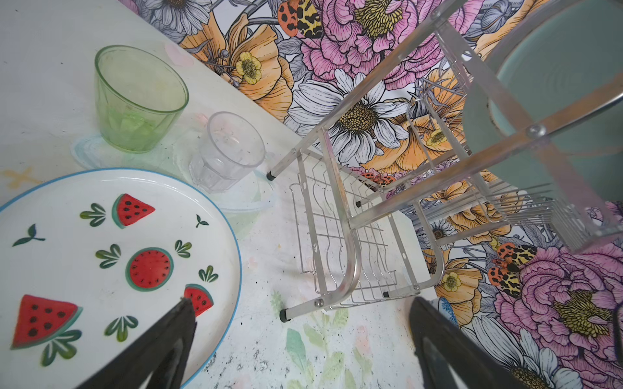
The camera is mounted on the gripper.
Q1. Could you estimate how far the green cup at x=130, y=70 is from the fingertips of the gripper?
A1. The straight-line distance between the gripper tips and the green cup at x=130, y=70 is 30.4 cm.

Q2. Are the gripper fingertips closer than 13 cm to the watermelon-patterned plate at x=117, y=242?
A2. No.

